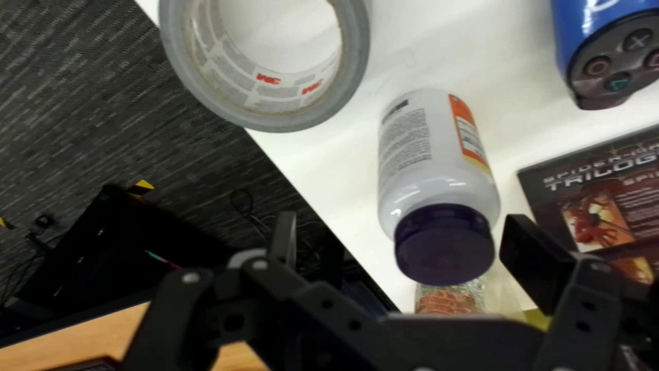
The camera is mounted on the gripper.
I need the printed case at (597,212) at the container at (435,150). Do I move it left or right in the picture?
left

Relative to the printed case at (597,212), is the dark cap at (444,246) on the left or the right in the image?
left

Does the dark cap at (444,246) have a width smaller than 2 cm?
No

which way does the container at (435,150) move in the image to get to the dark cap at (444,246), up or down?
down

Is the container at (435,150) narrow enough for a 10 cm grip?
Yes

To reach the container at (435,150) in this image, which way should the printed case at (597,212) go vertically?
up

